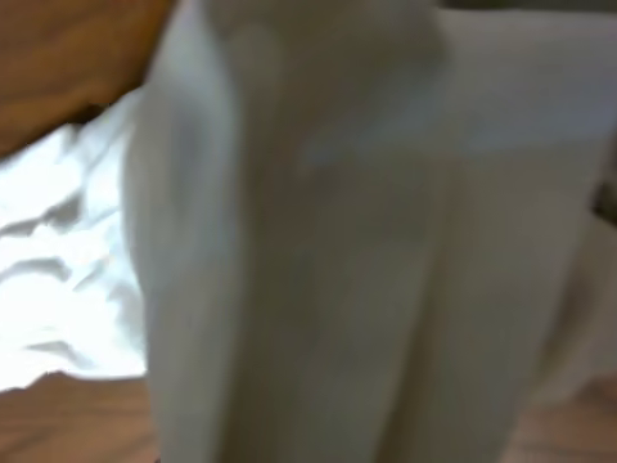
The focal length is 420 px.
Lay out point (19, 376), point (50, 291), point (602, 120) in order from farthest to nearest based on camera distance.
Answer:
1. point (19, 376)
2. point (50, 291)
3. point (602, 120)

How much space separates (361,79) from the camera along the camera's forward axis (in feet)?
0.60

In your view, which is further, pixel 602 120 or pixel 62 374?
pixel 62 374

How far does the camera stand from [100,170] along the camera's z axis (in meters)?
0.20

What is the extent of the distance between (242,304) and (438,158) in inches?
4.34

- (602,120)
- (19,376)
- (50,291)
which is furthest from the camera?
(19,376)

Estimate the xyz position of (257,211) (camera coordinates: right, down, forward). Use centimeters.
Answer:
(-2.3, -0.9, 18.9)

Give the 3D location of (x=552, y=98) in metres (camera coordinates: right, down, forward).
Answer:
(0.099, -0.054, 0.179)

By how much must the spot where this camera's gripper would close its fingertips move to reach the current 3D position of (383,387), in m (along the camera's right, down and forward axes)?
(0.043, 0.038, 0.102)

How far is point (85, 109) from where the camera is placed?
200 mm

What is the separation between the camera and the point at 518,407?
21.2cm

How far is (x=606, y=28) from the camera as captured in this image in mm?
168

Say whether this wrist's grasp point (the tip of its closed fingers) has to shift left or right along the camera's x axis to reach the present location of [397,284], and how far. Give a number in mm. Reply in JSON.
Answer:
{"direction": "right", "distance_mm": 49}

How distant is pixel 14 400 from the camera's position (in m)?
0.27

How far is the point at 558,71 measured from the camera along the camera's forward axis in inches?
6.90

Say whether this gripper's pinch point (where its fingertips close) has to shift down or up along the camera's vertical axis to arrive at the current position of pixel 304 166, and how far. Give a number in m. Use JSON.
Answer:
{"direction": "up", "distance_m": 0.064}

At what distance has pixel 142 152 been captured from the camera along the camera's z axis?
196 mm

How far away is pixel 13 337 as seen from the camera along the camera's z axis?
23.0cm

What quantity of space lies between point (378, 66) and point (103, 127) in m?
0.13

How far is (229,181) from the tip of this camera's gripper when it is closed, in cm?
11.1

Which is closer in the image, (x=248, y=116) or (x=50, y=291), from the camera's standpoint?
(x=248, y=116)

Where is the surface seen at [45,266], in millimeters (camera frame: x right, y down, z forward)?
(-148, 20, 221)

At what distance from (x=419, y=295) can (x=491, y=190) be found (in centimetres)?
5.6

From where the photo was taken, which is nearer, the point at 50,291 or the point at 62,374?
the point at 50,291

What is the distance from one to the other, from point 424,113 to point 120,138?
144 mm

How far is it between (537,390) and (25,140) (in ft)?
0.95
